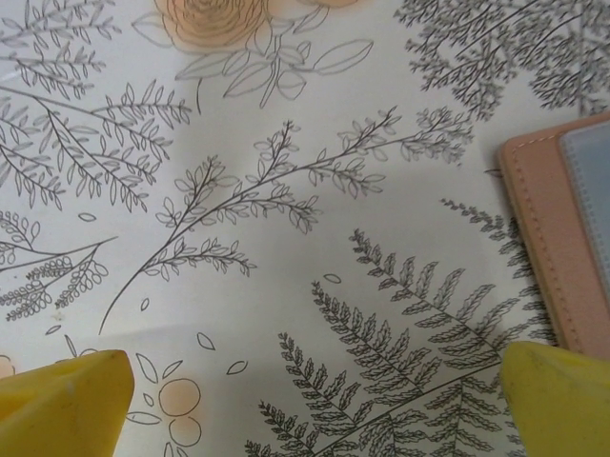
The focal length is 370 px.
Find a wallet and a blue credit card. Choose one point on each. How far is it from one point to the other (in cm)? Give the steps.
Wallet: pixel (556, 168), depth ≈ 11.1 cm
Blue credit card: pixel (585, 147), depth ≈ 11.1 cm
Gap in the image plane ≈ 1.1 cm
Depth gap = 11.1 − 11.1 = 0.0 cm
Straight-line distance = √(gap in the image plane² + depth gap²) = √(1.1² + 0.0²) = 1.1 cm
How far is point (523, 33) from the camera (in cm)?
11.6
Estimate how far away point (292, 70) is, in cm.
11.9
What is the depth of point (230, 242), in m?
0.115
